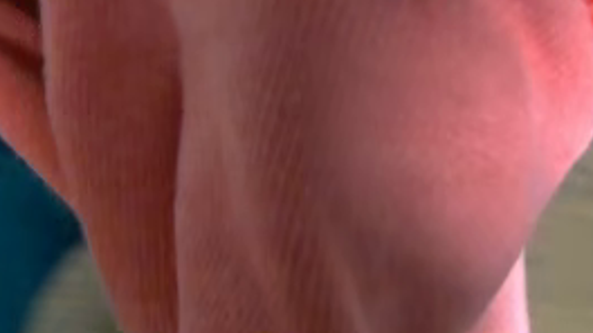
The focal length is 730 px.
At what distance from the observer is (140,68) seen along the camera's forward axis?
9.2 cm

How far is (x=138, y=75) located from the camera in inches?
3.61

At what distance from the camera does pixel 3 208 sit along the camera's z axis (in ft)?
1.024

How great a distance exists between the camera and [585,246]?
14.98 inches

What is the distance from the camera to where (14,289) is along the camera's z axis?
309 millimetres

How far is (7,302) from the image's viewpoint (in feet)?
1.005

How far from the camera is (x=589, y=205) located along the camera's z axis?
0.388 m

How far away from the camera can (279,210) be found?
0.071 metres

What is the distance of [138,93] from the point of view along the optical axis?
9.1 centimetres
